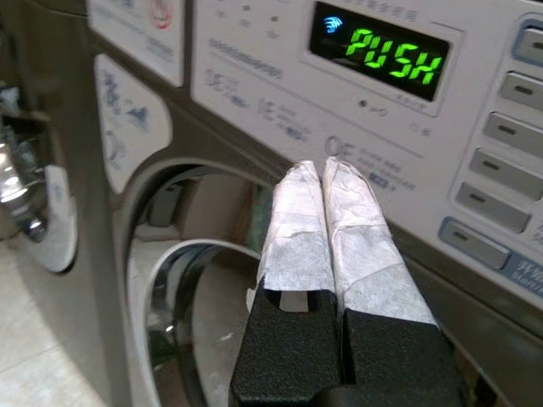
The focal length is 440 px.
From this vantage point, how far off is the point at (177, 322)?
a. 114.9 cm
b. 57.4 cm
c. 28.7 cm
b
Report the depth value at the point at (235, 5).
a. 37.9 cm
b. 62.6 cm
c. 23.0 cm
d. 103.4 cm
c
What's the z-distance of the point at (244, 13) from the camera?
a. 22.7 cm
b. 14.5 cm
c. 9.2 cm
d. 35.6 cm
a
